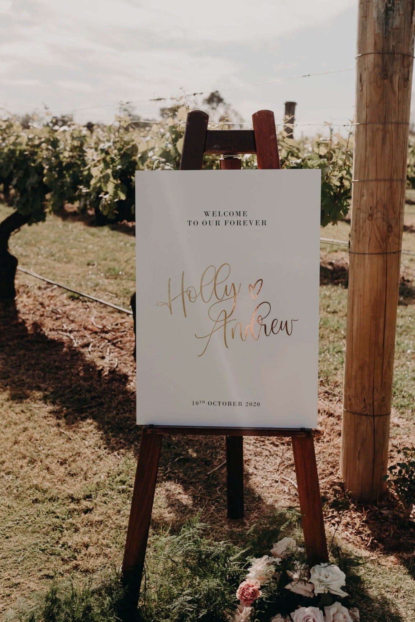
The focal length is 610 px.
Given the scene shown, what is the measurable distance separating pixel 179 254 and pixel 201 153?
0.42 metres

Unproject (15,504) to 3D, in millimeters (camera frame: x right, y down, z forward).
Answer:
(-1061, 1074, 3296)

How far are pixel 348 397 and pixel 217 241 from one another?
52.9 inches

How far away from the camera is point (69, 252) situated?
31.8ft

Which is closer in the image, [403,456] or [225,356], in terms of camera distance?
[225,356]

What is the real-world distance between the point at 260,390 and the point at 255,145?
3.13 feet

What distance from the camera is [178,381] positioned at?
93.4 inches

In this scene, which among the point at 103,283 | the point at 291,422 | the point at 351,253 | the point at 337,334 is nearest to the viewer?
the point at 291,422

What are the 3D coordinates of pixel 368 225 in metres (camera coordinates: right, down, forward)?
(0.80, -0.42, 3.06)

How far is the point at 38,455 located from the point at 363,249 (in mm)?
2366

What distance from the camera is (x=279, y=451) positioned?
155 inches

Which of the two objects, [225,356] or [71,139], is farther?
[71,139]

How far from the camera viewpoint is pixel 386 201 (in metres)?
3.03

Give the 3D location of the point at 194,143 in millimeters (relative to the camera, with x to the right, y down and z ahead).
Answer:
(-52, -651, 2407)

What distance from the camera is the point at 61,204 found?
6238 mm

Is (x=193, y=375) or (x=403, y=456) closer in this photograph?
(x=193, y=375)

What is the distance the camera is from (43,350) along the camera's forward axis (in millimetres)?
5711

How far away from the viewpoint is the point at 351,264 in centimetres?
315

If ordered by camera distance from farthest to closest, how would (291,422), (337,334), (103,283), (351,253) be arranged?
(103,283) > (337,334) > (351,253) > (291,422)

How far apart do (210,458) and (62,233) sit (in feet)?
27.8

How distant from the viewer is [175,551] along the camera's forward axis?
8.45ft

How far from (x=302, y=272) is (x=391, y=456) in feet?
6.13

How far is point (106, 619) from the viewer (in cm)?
231
